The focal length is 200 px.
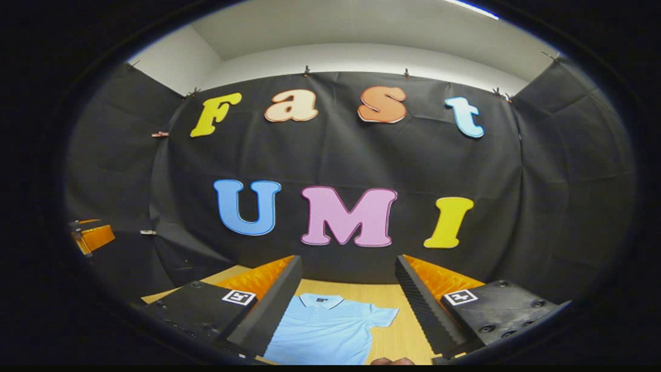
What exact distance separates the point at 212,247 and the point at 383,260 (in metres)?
0.835

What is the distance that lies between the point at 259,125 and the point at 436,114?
2.692ft

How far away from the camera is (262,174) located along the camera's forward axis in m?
0.842

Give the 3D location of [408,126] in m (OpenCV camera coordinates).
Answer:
(0.325, -0.286, 0.726)

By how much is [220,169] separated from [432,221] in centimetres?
99.0

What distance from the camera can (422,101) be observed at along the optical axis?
722 mm

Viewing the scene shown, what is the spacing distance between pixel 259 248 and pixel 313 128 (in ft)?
2.323

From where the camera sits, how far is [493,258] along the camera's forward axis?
653 mm

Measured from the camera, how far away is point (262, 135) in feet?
2.736

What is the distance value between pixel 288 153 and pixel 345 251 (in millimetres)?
545

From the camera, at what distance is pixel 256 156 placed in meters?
0.836

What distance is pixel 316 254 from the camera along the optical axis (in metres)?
0.820

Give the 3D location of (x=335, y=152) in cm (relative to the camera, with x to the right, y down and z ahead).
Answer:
(1.7, -15.5, 78.1)

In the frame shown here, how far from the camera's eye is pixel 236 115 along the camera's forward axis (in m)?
0.831

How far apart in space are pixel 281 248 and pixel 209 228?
1.254ft

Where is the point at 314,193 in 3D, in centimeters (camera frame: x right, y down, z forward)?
(-6.7, 3.4, 79.8)

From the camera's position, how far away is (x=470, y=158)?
679 millimetres

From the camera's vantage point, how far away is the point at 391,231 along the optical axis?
2.469 feet
